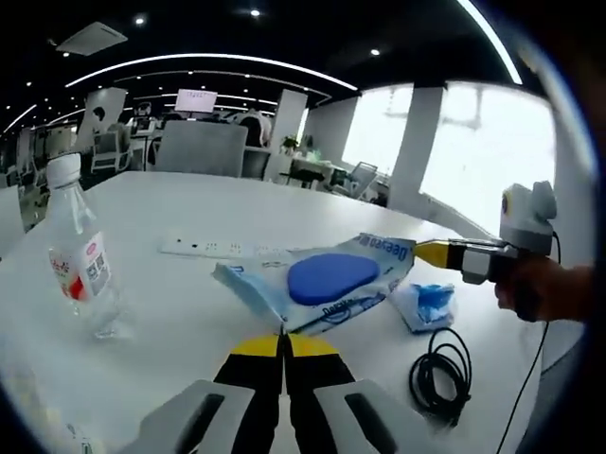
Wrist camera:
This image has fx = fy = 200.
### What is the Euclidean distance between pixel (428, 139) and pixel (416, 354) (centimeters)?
~289.9 cm

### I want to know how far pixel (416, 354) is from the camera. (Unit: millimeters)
~197 mm

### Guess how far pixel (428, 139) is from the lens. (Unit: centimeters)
~202.0 cm

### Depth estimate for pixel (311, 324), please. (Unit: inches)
~5.3 in

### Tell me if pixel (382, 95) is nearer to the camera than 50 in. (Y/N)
N

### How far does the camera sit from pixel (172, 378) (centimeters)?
~13.0 cm

